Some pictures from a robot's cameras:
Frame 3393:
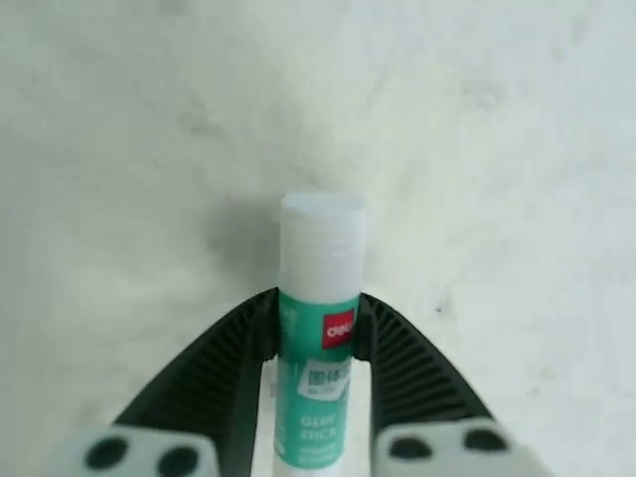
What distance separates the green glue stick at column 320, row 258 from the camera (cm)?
~11.2cm

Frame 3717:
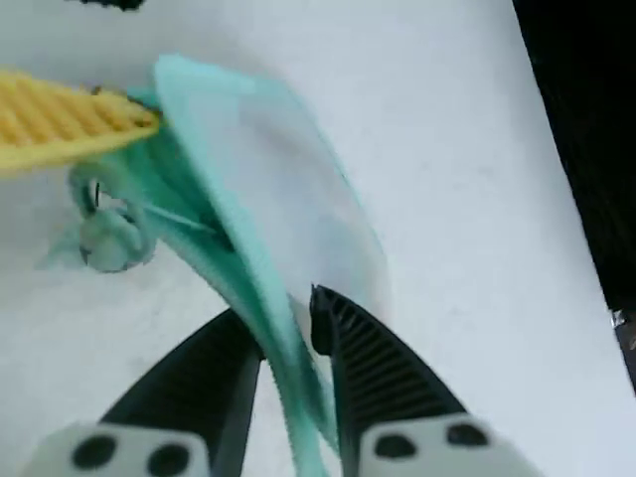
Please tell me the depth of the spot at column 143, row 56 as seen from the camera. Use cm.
~26.6cm

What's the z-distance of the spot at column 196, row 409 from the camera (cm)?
~8.6cm

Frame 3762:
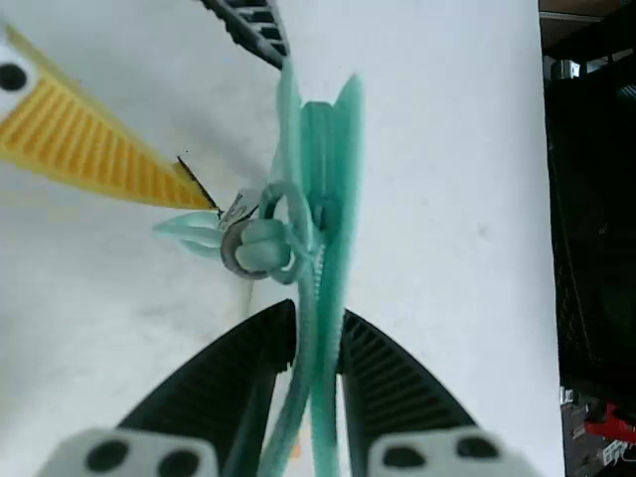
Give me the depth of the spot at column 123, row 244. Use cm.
~26.9cm

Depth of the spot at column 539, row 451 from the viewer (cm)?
~51.4cm

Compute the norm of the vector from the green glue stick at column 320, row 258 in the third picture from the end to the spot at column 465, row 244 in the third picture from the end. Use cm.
~5.5cm

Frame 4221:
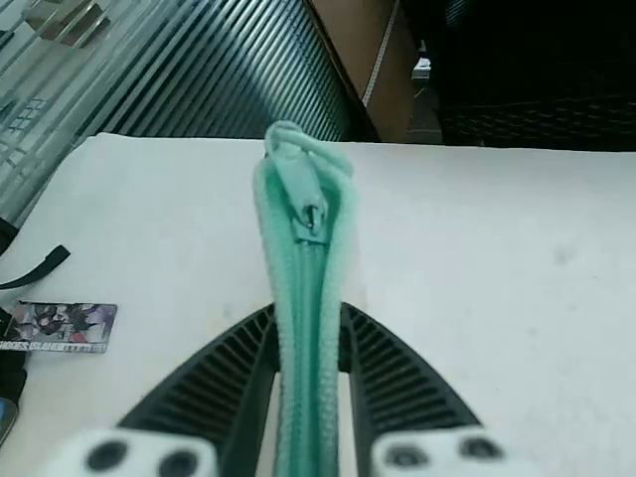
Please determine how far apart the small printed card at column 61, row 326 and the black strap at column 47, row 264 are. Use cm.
~12.4cm

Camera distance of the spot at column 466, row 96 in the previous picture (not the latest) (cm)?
~44.6cm

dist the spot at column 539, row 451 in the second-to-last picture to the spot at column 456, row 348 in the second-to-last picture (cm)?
~19.7cm

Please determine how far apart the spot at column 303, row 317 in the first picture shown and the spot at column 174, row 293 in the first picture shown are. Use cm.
~4.7cm

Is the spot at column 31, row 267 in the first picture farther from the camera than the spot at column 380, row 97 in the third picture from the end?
no

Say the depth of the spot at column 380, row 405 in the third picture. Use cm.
~9.1cm

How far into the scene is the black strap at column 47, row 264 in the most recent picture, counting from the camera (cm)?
~54.1cm

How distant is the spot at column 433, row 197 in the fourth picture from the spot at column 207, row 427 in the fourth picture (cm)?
~36.3cm

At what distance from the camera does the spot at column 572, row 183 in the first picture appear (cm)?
~14.0cm

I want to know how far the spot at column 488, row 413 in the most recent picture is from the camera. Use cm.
~30.7cm

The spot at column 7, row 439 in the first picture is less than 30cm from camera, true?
yes

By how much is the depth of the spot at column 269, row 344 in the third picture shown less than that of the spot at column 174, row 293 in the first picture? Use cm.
2.5cm

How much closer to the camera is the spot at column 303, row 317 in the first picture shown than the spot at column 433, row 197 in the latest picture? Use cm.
30.2cm

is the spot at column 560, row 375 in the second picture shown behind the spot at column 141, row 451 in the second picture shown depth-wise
yes

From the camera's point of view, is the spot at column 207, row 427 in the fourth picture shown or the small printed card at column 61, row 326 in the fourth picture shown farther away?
the small printed card at column 61, row 326 in the fourth picture shown

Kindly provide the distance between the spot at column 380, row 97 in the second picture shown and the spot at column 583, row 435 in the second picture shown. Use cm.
~34.5cm

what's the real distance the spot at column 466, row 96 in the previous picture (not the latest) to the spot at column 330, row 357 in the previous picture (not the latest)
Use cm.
~39.5cm

